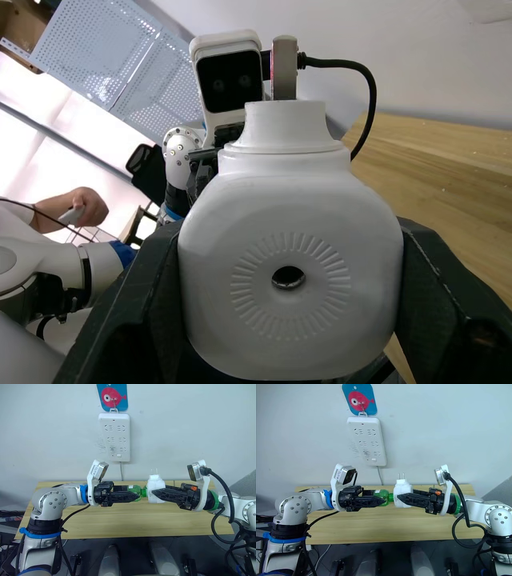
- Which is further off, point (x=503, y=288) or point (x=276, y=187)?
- Point (x=503, y=288).
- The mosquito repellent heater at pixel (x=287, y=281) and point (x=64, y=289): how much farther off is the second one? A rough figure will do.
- 9 inches.
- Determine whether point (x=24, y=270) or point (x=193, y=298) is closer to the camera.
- Point (x=193, y=298).
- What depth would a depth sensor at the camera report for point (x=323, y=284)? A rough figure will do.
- 3 inches.
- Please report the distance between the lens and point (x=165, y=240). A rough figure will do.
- 3 inches.
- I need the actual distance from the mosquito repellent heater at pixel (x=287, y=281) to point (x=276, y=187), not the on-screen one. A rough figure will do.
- 1 inch.
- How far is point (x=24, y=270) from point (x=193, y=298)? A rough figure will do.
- 12 inches.
